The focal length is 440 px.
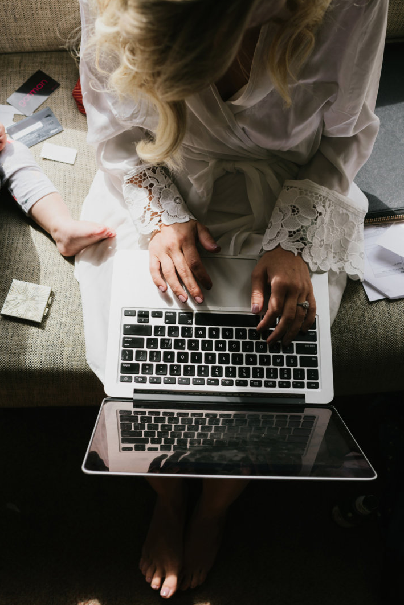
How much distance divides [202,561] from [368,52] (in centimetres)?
119

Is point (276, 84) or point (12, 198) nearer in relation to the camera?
point (276, 84)

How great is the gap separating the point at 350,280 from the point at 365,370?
0.70 feet

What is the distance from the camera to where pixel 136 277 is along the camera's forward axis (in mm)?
912

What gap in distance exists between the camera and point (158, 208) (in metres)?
0.93

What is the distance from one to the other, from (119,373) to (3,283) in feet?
1.26

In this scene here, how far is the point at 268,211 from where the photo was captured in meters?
0.97

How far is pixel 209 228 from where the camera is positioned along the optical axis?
3.18ft

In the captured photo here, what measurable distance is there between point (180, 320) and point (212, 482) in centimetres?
43

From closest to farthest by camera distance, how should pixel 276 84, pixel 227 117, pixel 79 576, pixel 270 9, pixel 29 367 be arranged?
pixel 270 9 → pixel 276 84 → pixel 227 117 → pixel 29 367 → pixel 79 576

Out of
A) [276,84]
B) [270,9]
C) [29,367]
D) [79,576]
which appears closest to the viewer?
[270,9]

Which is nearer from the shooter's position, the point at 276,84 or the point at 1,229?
the point at 276,84

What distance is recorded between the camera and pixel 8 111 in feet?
4.03

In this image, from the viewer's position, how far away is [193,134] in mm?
865

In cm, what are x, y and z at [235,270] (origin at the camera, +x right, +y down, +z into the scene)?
(7, -7, 92)

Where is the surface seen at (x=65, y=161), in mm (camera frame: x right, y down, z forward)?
(-366, -378, 1165)

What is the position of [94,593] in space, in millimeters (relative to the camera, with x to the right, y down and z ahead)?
(-275, 750, 1134)

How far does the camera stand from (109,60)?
0.76 m

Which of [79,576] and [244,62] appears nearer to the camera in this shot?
[244,62]

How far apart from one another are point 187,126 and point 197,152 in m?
0.11

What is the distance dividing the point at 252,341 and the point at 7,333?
544 millimetres

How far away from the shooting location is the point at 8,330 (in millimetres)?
982

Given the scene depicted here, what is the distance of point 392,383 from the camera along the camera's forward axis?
1.07 metres
